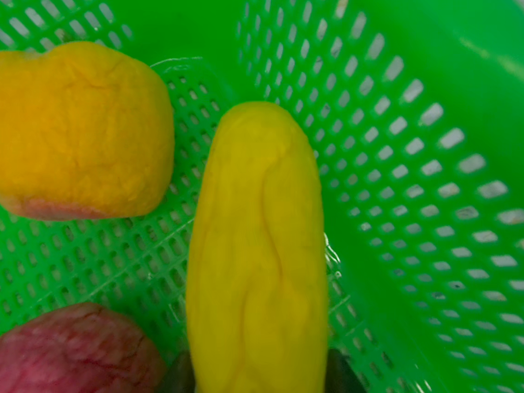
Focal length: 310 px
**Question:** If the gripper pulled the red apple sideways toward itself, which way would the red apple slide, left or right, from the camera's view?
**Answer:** right

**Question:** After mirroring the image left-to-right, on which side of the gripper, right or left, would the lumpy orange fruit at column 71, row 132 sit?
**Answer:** right

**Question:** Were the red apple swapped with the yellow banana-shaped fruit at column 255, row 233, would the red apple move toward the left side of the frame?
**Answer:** no

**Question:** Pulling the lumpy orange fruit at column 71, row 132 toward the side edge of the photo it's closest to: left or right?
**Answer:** left

